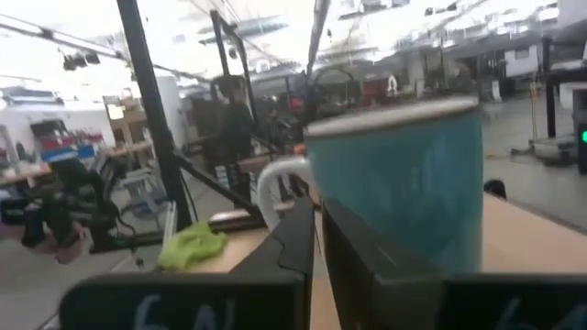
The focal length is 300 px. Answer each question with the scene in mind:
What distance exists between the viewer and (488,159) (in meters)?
4.163

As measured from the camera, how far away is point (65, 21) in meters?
3.637

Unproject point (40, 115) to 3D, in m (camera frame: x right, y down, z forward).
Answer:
(-3.314, -0.646, 3.896)

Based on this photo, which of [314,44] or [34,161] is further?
[314,44]

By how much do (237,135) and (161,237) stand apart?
153.1cm

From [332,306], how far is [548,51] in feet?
17.714

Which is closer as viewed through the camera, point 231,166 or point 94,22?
point 231,166

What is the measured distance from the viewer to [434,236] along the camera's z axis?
162mm

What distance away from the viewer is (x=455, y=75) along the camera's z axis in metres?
5.119

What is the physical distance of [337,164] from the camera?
0.549ft

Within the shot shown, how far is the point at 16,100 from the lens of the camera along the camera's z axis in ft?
12.226

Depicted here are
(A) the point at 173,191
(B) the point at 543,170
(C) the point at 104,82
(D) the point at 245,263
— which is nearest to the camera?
(D) the point at 245,263

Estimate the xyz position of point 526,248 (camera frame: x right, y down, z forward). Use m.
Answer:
(0.362, 0.129, 0.457)

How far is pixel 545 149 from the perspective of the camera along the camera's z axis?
366.8 cm

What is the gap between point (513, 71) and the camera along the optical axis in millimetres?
4833

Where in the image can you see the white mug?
[403, 183]

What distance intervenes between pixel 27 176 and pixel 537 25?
729.2 cm

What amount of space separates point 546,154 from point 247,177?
378.6 cm
